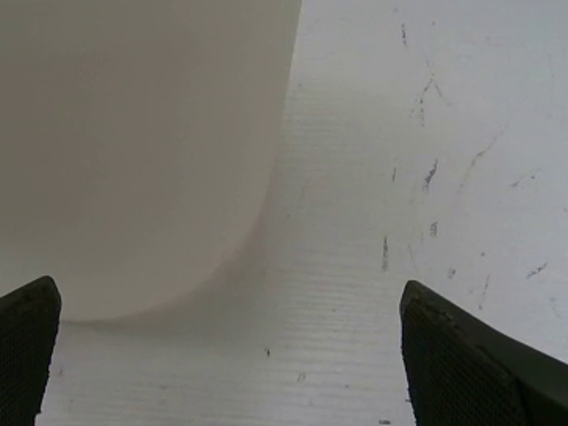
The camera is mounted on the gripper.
From this vantage point, how far off is point <406, 122>? [m] Answer in JSON.
Answer: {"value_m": 0.290}
the depth at point <432, 22>? [m] Answer in JSON.
Answer: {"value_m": 0.316}
Which one is more distant from the lens: point <351, 315> or point <507, 116>? Answer in JSON.
Answer: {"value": "point <507, 116>"}
Which object lies further away from the lens, point <348, 335> or point <529, 86>? Answer in JSON.
Answer: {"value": "point <529, 86>"}
